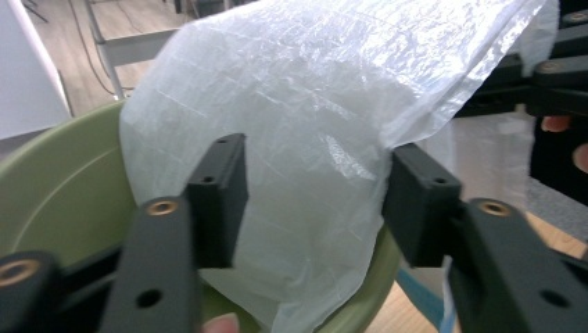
In the real scene, point column 366, row 135 and point column 25, row 96 are separated by 183.3 cm, point to point.
As far as I can tell, point column 32, row 239 is 16.7 cm from the camera.
Point column 25, row 96 appears at a camera distance of 139.6 cm.
Comparing how far point column 171, row 31 and point column 366, row 135 are from the camera, the farther is point column 171, row 31.
